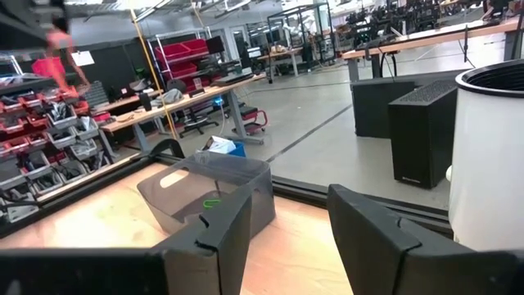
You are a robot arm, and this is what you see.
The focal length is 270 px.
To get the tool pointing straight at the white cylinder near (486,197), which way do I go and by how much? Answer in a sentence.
Lining up the fingers on the white cylinder near (486,197) means moving them 9.9 cm right and 1.1 cm down.
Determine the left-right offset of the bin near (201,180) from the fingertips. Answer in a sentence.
The sideways correction needed to align the end effector with the bin near (201,180) is 12.9 cm left.
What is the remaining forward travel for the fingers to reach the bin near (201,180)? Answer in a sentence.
Moving straight along its axis, the tool tip reaches the level of the bin near (201,180) after 35.1 cm.
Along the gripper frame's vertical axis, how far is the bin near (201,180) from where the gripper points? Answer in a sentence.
In the end effector's frame, the vertical correction needed to align with the bin near (201,180) is 17.4 cm down.
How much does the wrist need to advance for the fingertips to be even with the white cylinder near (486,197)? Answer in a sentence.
Ignoring sideways offset, the white cylinder near (486,197) is ahead of the fingertips along the gripper's axis by 1.7 cm.
